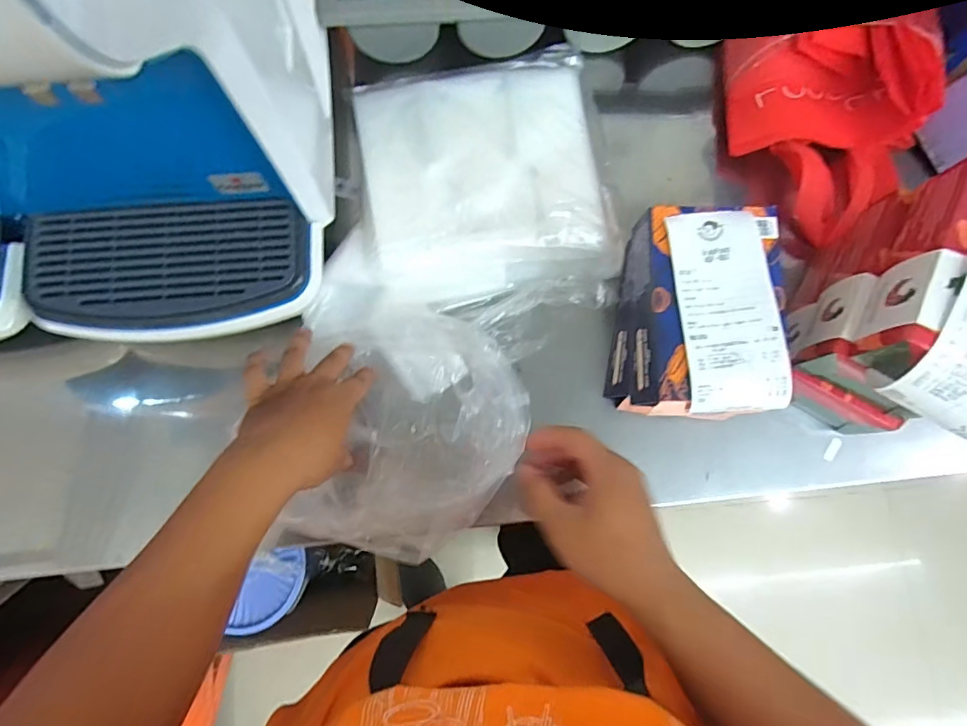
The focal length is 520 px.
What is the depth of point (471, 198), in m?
0.541
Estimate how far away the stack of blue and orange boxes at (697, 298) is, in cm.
48.6
